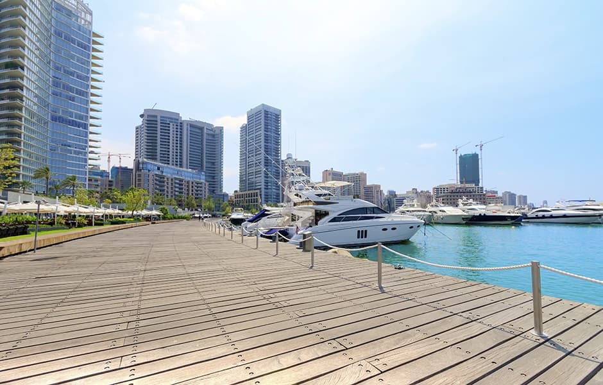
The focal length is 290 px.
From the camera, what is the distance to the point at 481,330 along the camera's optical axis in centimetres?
358

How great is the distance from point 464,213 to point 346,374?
6396 cm

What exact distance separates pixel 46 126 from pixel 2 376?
10506 centimetres

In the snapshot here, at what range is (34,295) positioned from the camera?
202 inches

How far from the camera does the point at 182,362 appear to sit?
2.78m

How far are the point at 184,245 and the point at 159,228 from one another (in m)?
20.9

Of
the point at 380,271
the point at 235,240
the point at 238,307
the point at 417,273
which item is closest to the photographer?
the point at 238,307

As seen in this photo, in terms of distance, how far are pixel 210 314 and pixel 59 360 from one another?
1.70 m

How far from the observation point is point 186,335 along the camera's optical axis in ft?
11.2

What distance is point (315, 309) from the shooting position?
14.4ft

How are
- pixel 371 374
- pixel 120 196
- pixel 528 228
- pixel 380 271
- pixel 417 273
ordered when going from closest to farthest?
pixel 371 374
pixel 380 271
pixel 417 273
pixel 528 228
pixel 120 196

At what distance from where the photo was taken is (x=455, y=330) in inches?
141

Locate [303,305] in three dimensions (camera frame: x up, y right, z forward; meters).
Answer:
(-1.82, 0.03, 4.61)

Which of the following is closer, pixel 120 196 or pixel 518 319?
pixel 518 319

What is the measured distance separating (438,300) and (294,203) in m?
22.5

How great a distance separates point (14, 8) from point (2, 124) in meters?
28.6

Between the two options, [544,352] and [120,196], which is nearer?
[544,352]

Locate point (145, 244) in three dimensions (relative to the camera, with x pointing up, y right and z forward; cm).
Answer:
(-268, -811, 1484)

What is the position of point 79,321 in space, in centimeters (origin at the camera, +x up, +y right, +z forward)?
(-175, -299, 386)

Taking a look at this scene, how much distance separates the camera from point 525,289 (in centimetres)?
1157

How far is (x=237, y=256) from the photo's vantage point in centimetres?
996

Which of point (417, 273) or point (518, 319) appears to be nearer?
point (518, 319)

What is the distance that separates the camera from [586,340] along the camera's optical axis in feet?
10.8
